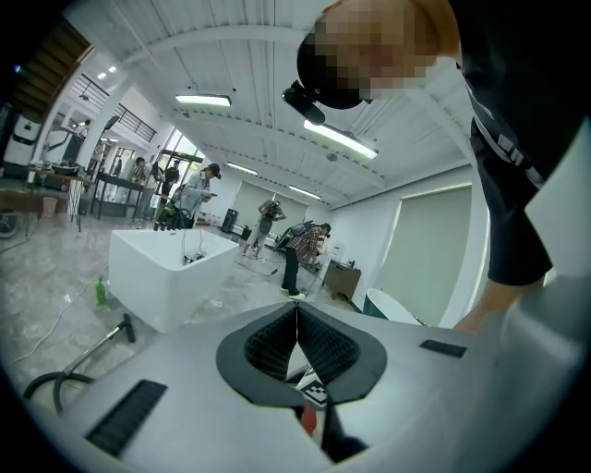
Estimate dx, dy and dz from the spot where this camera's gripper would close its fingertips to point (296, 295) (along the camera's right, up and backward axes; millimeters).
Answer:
(15, -1041, -2273)

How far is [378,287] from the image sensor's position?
2.50 metres

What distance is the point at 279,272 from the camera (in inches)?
134.19

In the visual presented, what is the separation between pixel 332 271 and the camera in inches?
133.92

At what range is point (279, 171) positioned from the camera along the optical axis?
14.967ft

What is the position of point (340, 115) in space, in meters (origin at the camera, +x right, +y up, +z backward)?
(0.673, 1.799, -1.677)

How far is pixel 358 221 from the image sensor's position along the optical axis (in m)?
3.88

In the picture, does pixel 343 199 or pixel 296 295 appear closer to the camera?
pixel 296 295

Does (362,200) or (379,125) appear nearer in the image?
(379,125)

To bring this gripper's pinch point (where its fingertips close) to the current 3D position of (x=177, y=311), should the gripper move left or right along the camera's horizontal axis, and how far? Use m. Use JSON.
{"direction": "left", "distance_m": 0.920}

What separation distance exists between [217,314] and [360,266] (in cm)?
306.0

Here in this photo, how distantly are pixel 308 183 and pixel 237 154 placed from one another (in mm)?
2684

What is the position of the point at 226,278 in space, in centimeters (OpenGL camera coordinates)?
(-105.7, -68.3, -196.9)

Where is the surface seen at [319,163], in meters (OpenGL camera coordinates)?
(0.611, 1.832, -3.393)

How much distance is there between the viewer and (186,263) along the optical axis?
5.384ft

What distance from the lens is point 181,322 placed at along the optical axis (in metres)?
0.87

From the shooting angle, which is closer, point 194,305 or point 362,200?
point 194,305

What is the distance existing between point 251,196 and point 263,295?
13.949 feet

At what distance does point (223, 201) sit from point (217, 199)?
12.62 inches

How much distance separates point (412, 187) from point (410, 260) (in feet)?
4.98

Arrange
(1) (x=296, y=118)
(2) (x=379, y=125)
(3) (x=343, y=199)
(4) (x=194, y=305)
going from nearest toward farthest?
(4) (x=194, y=305) → (2) (x=379, y=125) → (1) (x=296, y=118) → (3) (x=343, y=199)

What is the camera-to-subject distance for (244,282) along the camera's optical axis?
2.22 meters

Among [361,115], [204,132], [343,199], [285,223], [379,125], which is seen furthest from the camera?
[285,223]

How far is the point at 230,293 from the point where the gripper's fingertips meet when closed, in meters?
1.99

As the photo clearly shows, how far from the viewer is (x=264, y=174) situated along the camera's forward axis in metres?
4.67

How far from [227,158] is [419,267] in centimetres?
606.2

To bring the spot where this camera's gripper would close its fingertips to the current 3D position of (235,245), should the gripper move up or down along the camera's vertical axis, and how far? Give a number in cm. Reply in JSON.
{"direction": "down", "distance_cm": 12.4}
